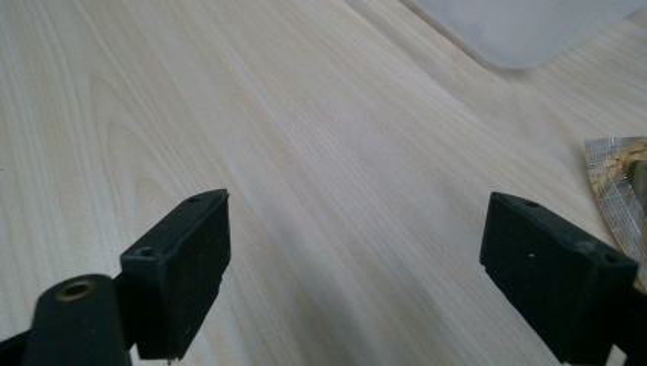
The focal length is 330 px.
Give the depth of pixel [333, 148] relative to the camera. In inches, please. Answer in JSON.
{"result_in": 6.3}
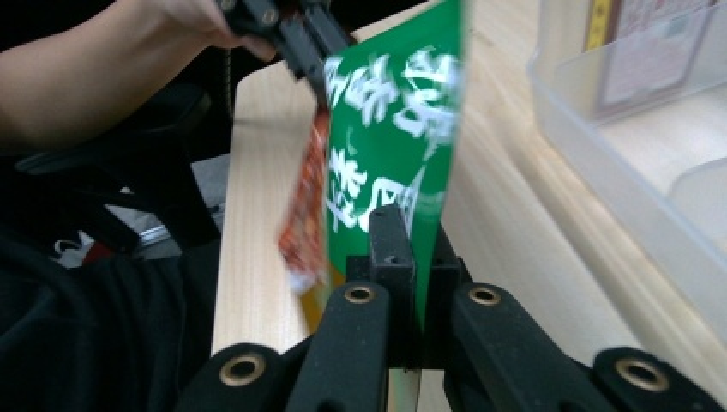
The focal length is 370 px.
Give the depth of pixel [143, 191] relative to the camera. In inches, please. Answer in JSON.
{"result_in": 17.8}
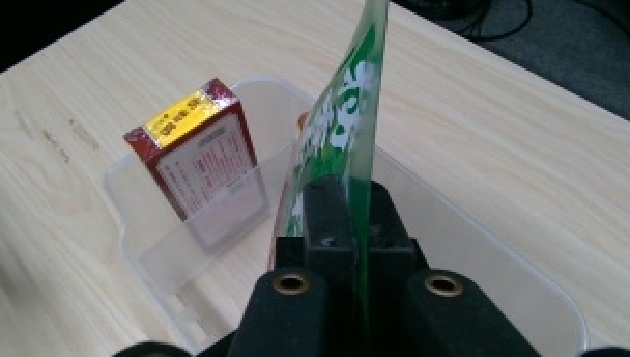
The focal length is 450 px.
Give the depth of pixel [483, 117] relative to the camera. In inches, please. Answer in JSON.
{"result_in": 14.8}
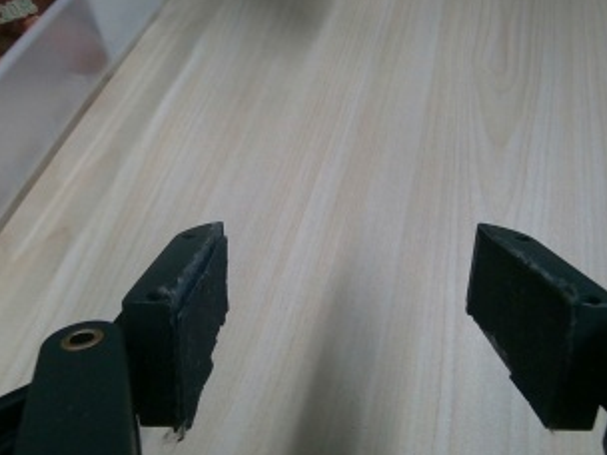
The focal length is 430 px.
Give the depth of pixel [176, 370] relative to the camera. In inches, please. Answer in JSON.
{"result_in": 2.8}
